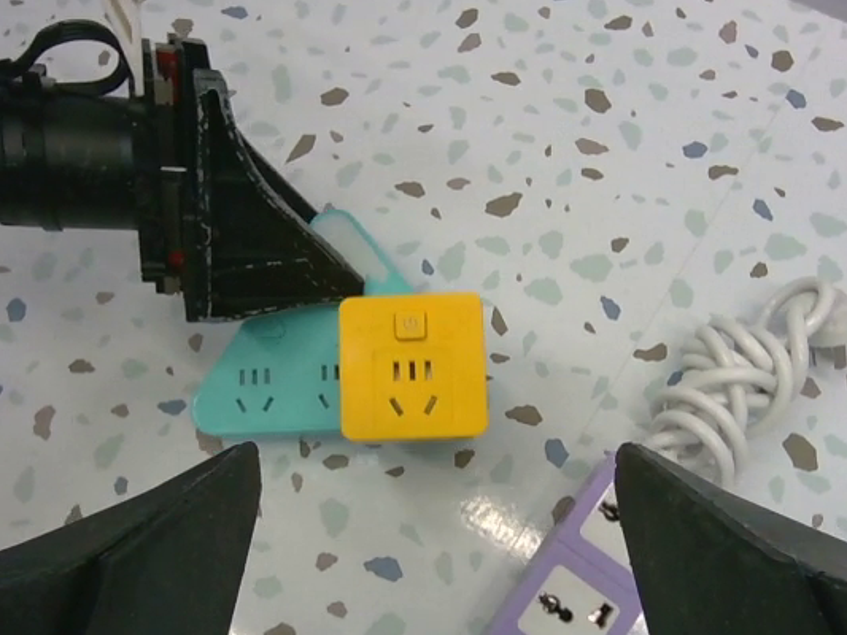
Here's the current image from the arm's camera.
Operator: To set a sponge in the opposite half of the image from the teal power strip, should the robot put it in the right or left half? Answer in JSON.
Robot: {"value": "right"}
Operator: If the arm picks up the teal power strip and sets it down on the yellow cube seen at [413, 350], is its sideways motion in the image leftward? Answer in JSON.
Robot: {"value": "no"}
